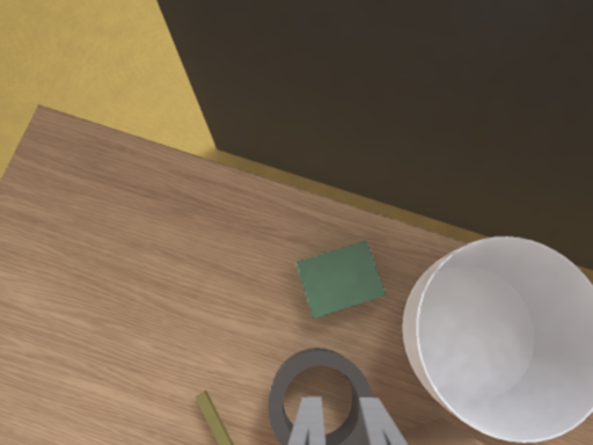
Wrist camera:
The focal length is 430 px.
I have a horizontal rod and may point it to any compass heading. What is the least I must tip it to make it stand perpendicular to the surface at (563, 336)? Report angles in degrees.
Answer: approx. 11°
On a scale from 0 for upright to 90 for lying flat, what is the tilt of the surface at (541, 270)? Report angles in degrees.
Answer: approx. 7°
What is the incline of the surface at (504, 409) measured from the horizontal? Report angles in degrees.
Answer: approx. 75°
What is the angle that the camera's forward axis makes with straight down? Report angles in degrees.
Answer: approx. 12°
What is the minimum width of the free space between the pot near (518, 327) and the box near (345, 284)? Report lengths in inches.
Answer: approx. 0.9in
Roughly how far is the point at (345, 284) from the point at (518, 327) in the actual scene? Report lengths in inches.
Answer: approx. 8.0in
